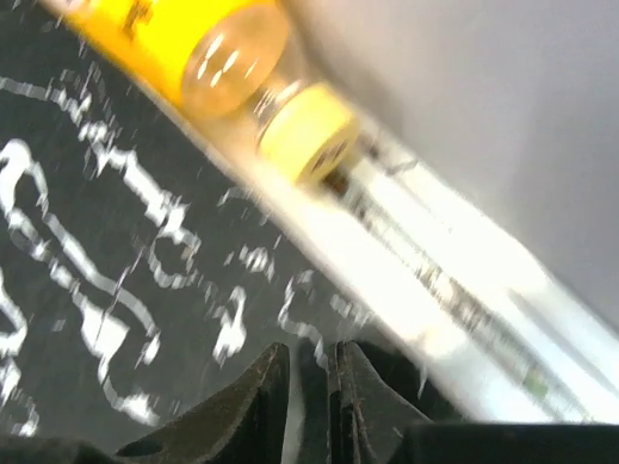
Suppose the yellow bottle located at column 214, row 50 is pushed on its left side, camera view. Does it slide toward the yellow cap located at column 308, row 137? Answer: yes
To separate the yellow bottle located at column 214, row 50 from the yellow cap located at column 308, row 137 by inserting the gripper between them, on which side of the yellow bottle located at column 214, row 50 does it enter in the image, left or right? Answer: right
